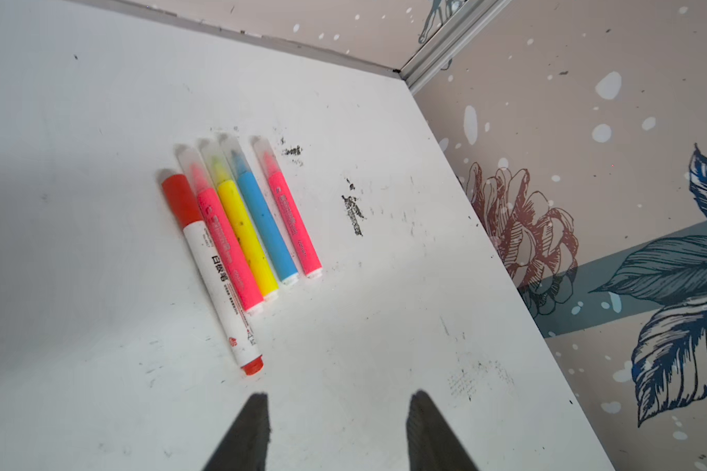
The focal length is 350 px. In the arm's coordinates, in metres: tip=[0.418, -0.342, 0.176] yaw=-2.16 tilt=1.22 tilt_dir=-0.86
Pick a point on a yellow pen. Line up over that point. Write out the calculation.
Yellow pen: at (246, 236)
Where the gripper would land: (160, 460)
Offset right in the picture ≈ 0.022 m
Offset up in the picture ≈ 0.138 m
Picture right, in the arm's axes = (cos(yaw), sin(yaw)) = (cos(-2.16), sin(-2.16)) = (-0.556, -0.831)
Picture up, in the arm's axes = (-sin(yaw), cos(yaw)) = (0.831, -0.556)
Move = offset right × picture right + offset up × picture up = 0.022 × (-0.556, -0.831) + 0.138 × (0.831, -0.556) = (0.102, -0.095) m
New position = tip + move = (0.418, -0.342) + (0.102, -0.095) = (0.520, -0.437) m
Distance to move = √(0.102² + (-0.095)²) = 0.139 m
Lined up before moving (within 0.02 m)? 0.139 ≥ 0.02, so no
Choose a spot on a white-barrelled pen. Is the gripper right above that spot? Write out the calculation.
White-barrelled pen: at (217, 280)
Where the gripper would land: (160, 460)
Offset right in the picture ≈ 0.008 m
Offset up in the picture ≈ 0.101 m
Picture right, in the arm's axes = (cos(yaw), sin(yaw)) = (cos(-2.16), sin(-2.16)) = (-0.556, -0.831)
Picture up, in the arm's axes = (-sin(yaw), cos(yaw)) = (0.831, -0.556)
Move = offset right × picture right + offset up × picture up = 0.008 × (-0.556, -0.831) + 0.101 × (0.831, -0.556) = (0.079, -0.063) m
New position = tip + move = (0.418, -0.342) + (0.079, -0.063) = (0.497, -0.405) m
Distance to move = √(0.079² + (-0.063)²) = 0.101 m
Lined up (within 0.02 m)? 0.101 ≥ 0.02, so no
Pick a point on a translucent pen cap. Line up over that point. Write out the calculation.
Translucent pen cap: at (189, 161)
Where the gripper would land: (160, 460)
Offset right in the picture ≈ -0.035 m, after correcting for the viewing angle (in raw pixels, the point is right of the landing spot)
Offset up in the picture ≈ 0.189 m
Picture right, in the arm's axes = (cos(yaw), sin(yaw)) = (cos(-2.16), sin(-2.16)) = (-0.556, -0.831)
Picture up, in the arm's axes = (-sin(yaw), cos(yaw)) = (0.831, -0.556)
Move = offset right × picture right + offset up × picture up = -0.035 × (-0.556, -0.831) + 0.189 × (0.831, -0.556) = (0.177, -0.076) m
New position = tip + move = (0.418, -0.342) + (0.177, -0.076) = (0.595, -0.418) m
Distance to move = √(0.177² + (-0.076)²) = 0.193 m
Lined up before moving (within 0.02 m)? 0.193 ≥ 0.02, so no
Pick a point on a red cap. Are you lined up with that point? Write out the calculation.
Red cap: at (178, 200)
Where the gripper would land: (160, 460)
Offset right in the picture ≈ -0.033 m, after correcting for the viewing angle (in raw pixels, the point is right of the landing spot)
Offset up in the picture ≈ 0.147 m
Picture right, in the arm's axes = (cos(yaw), sin(yaw)) = (cos(-2.16), sin(-2.16)) = (-0.556, -0.831)
Picture up, in the arm's axes = (-sin(yaw), cos(yaw)) = (0.831, -0.556)
Move = offset right × picture right + offset up × picture up = -0.033 × (-0.556, -0.831) + 0.147 × (0.831, -0.556) = (0.141, -0.054) m
New position = tip + move = (0.418, -0.342) + (0.141, -0.054) = (0.559, -0.396) m
Distance to move = √(0.141² + (-0.054)²) = 0.151 m
Lined up (within 0.02 m)? 0.151 ≥ 0.02, so no
